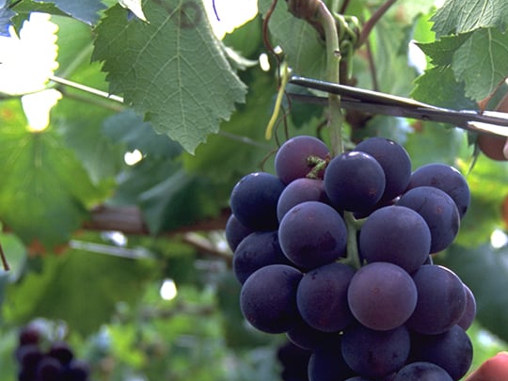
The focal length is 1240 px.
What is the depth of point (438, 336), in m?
0.492
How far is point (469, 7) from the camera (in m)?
0.535
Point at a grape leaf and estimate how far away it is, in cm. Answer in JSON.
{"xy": [169, 25], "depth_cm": 57.5}
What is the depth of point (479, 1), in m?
0.534
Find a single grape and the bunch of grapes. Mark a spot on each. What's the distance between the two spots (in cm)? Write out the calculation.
Single grape: at (395, 237), depth ≈ 47.0 cm
Bunch of grapes: at (367, 285), depth ≈ 46.1 cm
Gap across the image ≈ 2.1 cm
Depth gap = 47.0 - 46.1 = 0.9 cm
Total distance = sqrt(gap across the image^2 + depth gap^2) = sqrt(2.1^2 + 0.9^2) = 2.3 cm
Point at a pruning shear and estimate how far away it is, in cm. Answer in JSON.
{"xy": [429, 111], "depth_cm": 55.0}
